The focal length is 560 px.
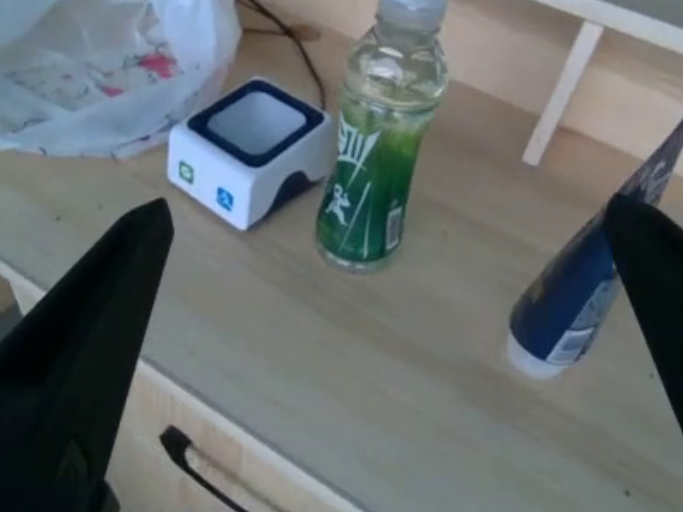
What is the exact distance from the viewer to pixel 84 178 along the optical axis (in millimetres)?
488

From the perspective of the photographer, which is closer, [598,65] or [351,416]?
[351,416]

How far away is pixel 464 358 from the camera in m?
0.41

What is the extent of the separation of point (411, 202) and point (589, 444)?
24.8 centimetres

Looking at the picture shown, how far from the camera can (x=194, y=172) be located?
1.490ft

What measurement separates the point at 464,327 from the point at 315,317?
115 millimetres

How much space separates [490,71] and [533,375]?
1.317 ft

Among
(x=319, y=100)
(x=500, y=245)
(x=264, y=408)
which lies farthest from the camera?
(x=319, y=100)

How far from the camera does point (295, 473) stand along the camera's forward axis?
0.35 meters

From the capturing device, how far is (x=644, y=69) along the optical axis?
56.7 centimetres

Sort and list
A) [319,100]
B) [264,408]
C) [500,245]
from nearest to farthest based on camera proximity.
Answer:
[264,408] < [500,245] < [319,100]

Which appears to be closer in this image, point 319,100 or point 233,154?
point 233,154

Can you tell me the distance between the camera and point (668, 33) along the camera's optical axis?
1.444 feet

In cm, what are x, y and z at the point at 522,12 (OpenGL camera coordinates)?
(19.9, 26.7, -59.8)

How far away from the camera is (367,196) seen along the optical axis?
393mm

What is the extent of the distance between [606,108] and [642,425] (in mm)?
367

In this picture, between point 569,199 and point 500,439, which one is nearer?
point 500,439

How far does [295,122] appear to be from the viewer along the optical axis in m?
0.47

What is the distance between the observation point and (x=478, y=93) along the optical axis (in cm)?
66.2

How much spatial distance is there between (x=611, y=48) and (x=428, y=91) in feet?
1.15

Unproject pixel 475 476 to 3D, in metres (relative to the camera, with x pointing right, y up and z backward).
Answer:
(0.086, -0.142, -0.362)

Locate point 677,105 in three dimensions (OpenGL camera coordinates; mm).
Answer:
(353, 159, -573)

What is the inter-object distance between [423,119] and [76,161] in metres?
0.33
